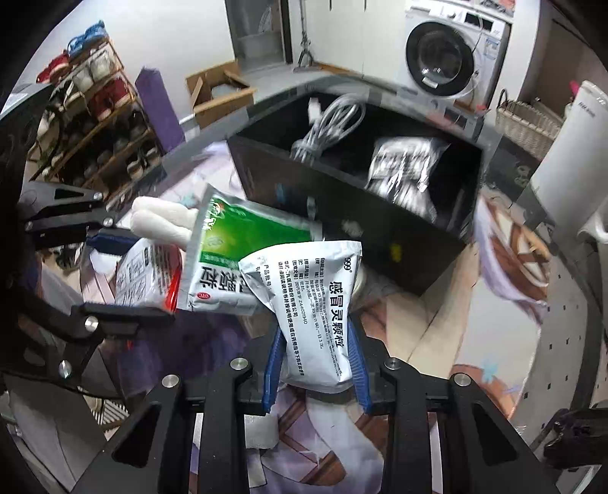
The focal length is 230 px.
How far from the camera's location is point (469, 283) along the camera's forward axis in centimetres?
16.2

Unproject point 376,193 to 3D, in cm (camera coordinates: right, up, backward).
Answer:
(3.1, 3.6, -11.3)

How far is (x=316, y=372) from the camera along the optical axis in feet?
0.345

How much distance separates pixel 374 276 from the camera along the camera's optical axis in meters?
0.169

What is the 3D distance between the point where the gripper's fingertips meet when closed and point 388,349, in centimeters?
5.4

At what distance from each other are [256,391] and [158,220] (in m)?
0.093

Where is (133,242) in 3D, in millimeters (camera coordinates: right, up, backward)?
(-108, 12, -107)

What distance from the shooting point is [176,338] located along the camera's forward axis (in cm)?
15.1

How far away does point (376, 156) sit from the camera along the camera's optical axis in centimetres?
18.2

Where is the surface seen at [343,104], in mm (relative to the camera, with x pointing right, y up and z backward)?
(25, 140, -170)

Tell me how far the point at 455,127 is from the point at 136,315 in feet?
4.594

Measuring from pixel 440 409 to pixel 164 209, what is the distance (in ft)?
0.498

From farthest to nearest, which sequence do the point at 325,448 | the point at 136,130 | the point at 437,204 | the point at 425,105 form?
the point at 425,105 → the point at 136,130 → the point at 437,204 → the point at 325,448

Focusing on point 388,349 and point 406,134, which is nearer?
point 388,349

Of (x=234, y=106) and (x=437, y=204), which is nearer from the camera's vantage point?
(x=437, y=204)

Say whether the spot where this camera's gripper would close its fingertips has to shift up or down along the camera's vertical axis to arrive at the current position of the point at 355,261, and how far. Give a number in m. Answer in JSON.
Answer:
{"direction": "up", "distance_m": 0.038}

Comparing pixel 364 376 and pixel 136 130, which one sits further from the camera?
pixel 136 130

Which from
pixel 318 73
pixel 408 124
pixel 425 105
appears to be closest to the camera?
pixel 408 124

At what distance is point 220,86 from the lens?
0.907m

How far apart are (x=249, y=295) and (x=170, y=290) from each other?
4.2 centimetres

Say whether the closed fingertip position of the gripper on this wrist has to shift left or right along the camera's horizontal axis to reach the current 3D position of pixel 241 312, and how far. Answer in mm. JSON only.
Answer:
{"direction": "left", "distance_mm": 41}

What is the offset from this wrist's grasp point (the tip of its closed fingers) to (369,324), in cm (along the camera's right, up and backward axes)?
(3.6, -0.5, -2.4)

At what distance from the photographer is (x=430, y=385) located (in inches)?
2.68

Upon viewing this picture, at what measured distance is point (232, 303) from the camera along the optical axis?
0.373ft

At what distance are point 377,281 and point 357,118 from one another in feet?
0.501

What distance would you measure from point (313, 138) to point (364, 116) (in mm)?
58

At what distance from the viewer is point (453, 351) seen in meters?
0.138
